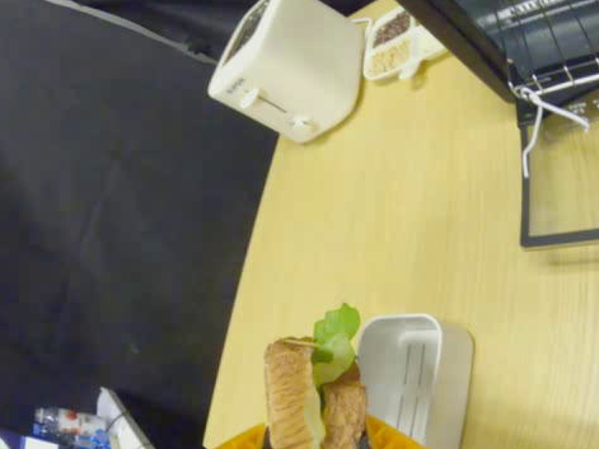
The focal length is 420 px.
1. From where this photo was taken, how far away is the white ridged tray at column 416, row 377? (in mm)
About 290 millimetres
2. From the camera, how far is the sandwich at column 310, row 430? (in mm)
About 112 millimetres
3. When you look at this picture and think about how far things are from the camera, which would you say is nearer, the cream pop-up toaster at column 285, row 61 or the surface at column 45, row 89?
The cream pop-up toaster at column 285, row 61
4. Which one is closer to the lens, the surface at column 303, row 89 or the surface at column 193, row 414, in this image?
The surface at column 303, row 89
5. At what distance from the camera does the surface at column 29, row 327 appear? (in mm)
About 639 millimetres
6. depth from camera for the surface at column 564, row 324
(in mm)
About 225 millimetres
7. What is the distance between the camera and the surface at column 335, row 143? (in mm)
About 560 millimetres
8. Please report the distance between the lens and the surface at column 23, row 229. (in mm)
About 657 millimetres
